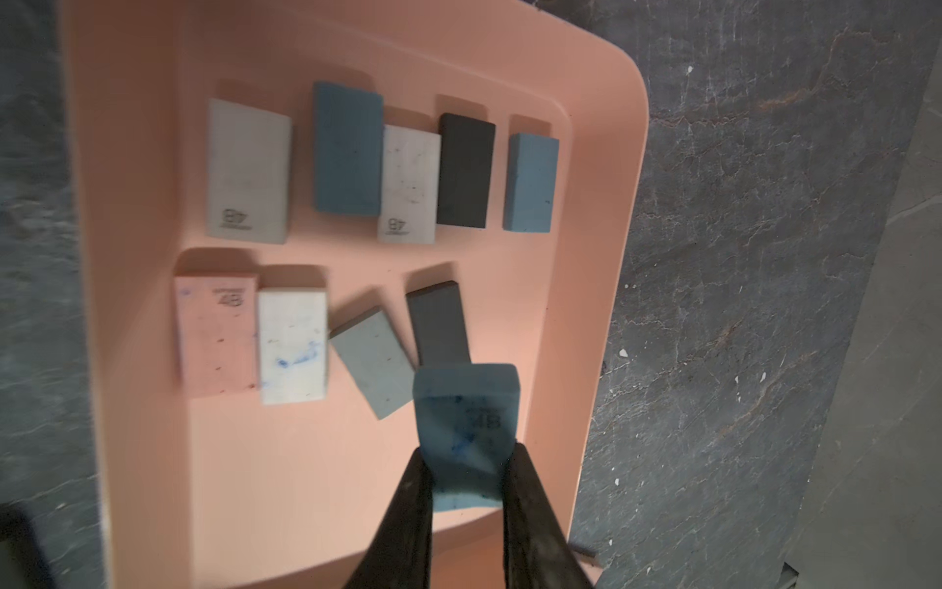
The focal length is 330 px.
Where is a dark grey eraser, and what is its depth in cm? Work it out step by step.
Pixel: (438, 321)
Opposite edges: (413, 330), (465, 320)
Size in the image = √((465 − 413)² + (330 − 320)²) = 53 px
Physical size ≈ 2.4 cm
Depth = focal length × physical size ÷ size in the image = 330 × 2.4 ÷ 53 = 14.9 cm
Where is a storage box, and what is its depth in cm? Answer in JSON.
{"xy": [305, 484], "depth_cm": 15.3}
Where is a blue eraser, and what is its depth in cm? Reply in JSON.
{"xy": [466, 408], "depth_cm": 7.6}
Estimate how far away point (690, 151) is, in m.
0.217
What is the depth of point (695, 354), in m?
0.264
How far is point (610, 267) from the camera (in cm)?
15.5
